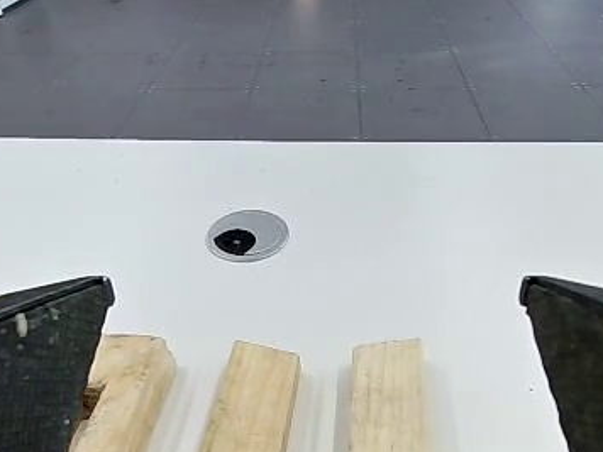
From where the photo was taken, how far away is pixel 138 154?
0.458 m

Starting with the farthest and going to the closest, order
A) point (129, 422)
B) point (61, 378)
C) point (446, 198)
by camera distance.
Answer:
point (446, 198) > point (129, 422) > point (61, 378)

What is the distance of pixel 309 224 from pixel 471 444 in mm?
191

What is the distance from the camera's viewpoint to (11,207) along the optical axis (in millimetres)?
404

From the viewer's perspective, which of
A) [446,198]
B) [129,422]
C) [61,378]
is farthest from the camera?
[446,198]

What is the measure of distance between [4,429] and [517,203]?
0.371m

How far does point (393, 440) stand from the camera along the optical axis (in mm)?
207

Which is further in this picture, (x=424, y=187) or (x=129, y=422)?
(x=424, y=187)

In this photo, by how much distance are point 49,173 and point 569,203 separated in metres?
0.412

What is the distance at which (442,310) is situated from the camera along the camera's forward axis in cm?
29.9

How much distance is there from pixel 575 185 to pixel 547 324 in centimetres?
35.1

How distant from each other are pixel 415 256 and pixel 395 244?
0.057ft

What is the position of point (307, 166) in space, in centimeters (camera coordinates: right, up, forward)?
(0.5, 4.9, 43.3)

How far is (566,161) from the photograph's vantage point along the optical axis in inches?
16.52

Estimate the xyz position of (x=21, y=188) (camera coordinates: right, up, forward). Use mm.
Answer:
(-223, 29, 424)

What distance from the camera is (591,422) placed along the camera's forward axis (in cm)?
7.5

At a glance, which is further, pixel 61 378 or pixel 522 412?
pixel 522 412

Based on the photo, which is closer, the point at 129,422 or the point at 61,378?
the point at 61,378

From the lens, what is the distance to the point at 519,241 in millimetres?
346

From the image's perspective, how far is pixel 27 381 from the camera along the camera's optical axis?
75 mm

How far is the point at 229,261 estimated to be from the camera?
0.345 metres

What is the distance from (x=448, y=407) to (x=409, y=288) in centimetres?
8.6

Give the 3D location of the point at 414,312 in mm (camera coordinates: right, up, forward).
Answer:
(67, -51, 300)
